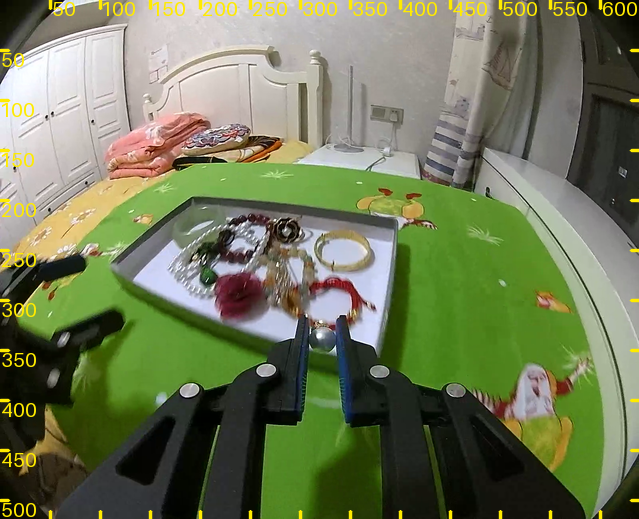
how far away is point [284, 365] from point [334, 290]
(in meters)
about 0.142 meters
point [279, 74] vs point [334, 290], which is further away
point [279, 74]
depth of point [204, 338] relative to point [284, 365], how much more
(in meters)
about 0.102 meters
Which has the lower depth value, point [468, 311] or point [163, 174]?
point [468, 311]
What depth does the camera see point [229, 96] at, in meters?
about 1.208 meters
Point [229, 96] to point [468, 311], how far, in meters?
about 1.656 meters
